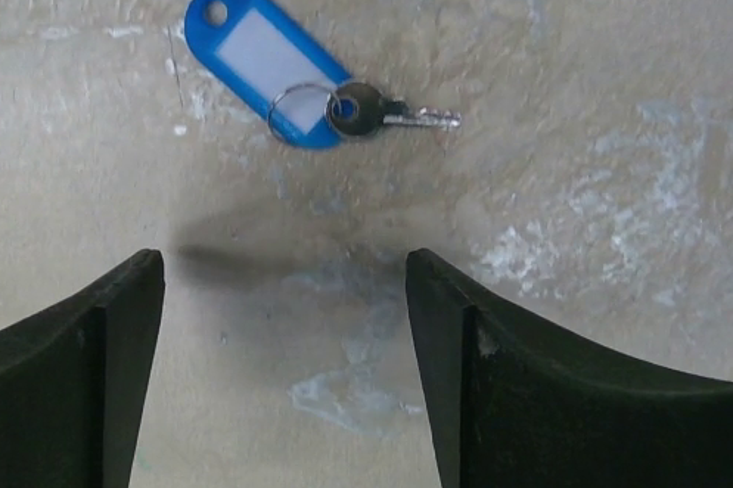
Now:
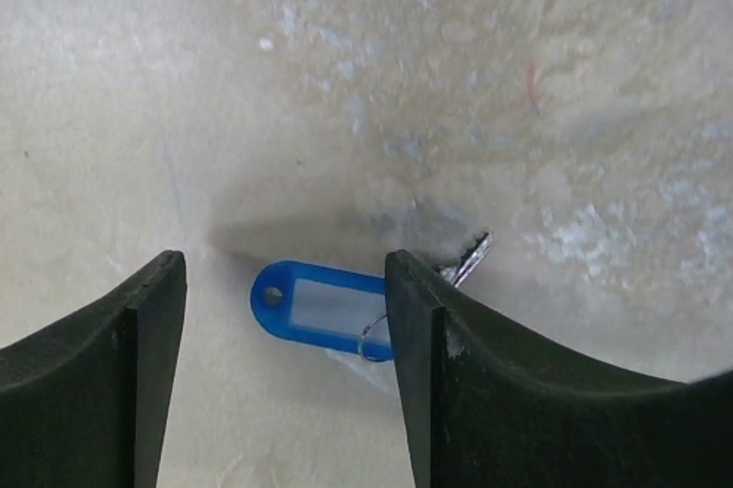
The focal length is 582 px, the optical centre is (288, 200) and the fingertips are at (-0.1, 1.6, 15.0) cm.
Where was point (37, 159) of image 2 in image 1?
out of view
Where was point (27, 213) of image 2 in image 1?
out of view
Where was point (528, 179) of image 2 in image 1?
[449, 214]
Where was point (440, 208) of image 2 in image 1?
[373, 254]
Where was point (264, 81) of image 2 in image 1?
[186, 164]
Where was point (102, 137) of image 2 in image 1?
[41, 241]
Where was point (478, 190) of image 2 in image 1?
[405, 232]
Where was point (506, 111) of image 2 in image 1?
[415, 156]
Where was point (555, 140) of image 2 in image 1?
[466, 175]
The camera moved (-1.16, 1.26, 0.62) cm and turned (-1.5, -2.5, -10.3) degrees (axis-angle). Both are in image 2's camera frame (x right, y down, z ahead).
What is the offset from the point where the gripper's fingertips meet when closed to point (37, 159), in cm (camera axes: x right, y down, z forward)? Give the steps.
Match in image 1: out of view, so can't triangulate
Depth: about 16.6 cm
Right of the camera = (x - centre x) * depth / focal length = (37 - 288) * 16.6 / 582 = -7.2 cm
Down from the camera = (y - centre y) * depth / focal length = (159 - 200) * 16.6 / 582 = -1.2 cm
From the fingertips = (right, down, depth) - fingertips = (-7.2, -1.2, 16.6) - (-0.1, 1.6, 15.0) = (-7.1, -2.8, 1.6) cm
Between the fingers? no
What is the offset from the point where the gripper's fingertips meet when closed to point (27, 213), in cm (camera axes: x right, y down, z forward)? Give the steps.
Match in image 1: out of view, so can't triangulate
Depth: about 17.2 cm
Right of the camera = (x - centre x) * depth / focal length = (27 - 288) * 17.2 / 582 = -7.7 cm
Down from the camera = (y - centre y) * depth / focal length = (213 - 200) * 17.2 / 582 = 0.4 cm
From the fingertips = (right, down, depth) - fingertips = (-7.7, 0.4, 17.2) - (-0.1, 1.6, 15.0) = (-7.6, -1.2, 2.2) cm
Between the fingers? no
